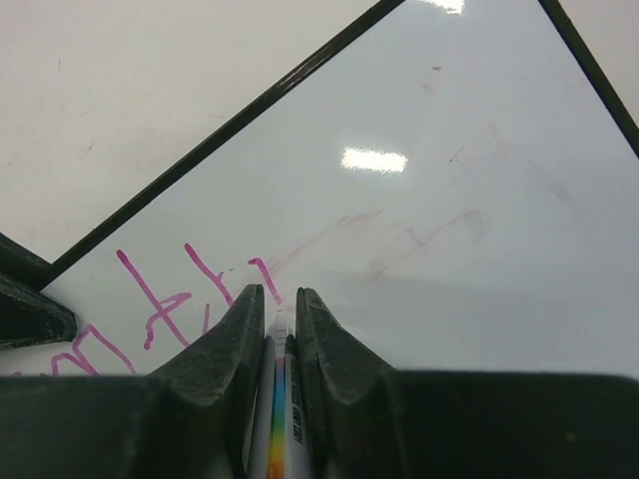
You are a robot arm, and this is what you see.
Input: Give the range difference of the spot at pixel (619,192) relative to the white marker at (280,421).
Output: 11.1 centimetres
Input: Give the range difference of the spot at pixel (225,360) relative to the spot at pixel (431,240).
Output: -11.1 centimetres
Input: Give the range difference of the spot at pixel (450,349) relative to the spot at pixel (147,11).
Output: -28.1 centimetres
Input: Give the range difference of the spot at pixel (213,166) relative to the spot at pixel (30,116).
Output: -29.7 centimetres
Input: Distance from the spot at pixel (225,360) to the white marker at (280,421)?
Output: 1.5 centimetres
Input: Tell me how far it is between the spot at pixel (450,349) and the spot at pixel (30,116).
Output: 50.1 centimetres
